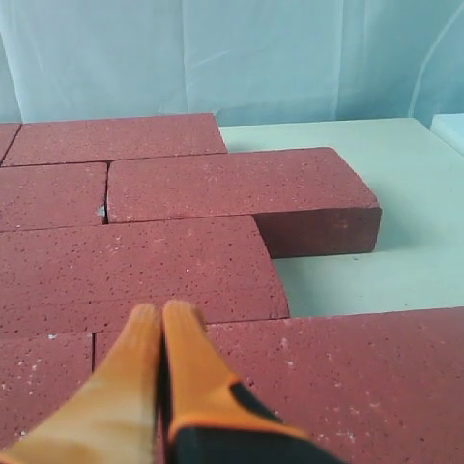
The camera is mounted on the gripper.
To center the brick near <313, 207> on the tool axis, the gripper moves 12.8 centimeters to the right and 6.6 centimeters down.
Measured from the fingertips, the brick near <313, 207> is 31.4 centimeters away.
